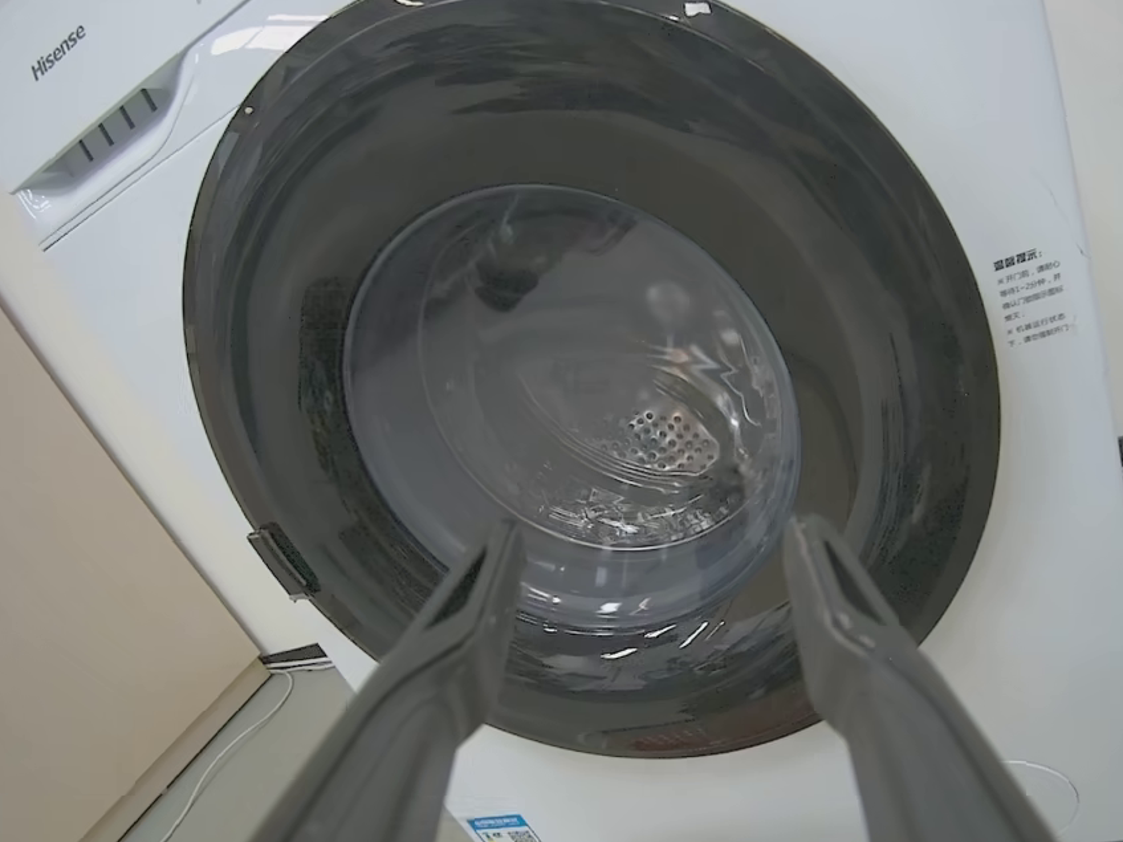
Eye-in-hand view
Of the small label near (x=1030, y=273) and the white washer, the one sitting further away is the white washer.
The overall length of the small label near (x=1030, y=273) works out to 0.046 metres.
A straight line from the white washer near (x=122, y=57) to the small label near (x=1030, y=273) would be 0.524 metres long.
